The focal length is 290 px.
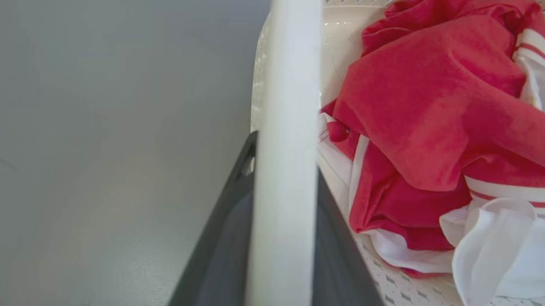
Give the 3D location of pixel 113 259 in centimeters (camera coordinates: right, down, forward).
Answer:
(-11.5, 7.7, 21.0)

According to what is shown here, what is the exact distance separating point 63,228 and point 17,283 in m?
0.051

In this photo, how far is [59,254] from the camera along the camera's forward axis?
199 mm

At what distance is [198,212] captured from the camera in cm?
22.0

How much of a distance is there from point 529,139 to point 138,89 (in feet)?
0.759

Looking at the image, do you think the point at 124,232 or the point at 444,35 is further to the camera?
the point at 124,232

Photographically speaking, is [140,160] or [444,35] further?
[140,160]

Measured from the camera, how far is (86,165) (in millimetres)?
192

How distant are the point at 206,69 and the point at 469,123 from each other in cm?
16.7

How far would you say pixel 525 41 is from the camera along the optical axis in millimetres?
156

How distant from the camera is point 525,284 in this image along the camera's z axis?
17.4cm

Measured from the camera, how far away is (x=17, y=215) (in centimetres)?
18.7

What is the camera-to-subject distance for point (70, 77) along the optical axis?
0.177m

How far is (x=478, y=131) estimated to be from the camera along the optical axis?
0.515 ft

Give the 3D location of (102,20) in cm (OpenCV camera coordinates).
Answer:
(-11.2, -8.7, 17.5)

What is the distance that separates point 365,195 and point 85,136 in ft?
0.641

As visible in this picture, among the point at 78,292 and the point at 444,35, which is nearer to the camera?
the point at 444,35
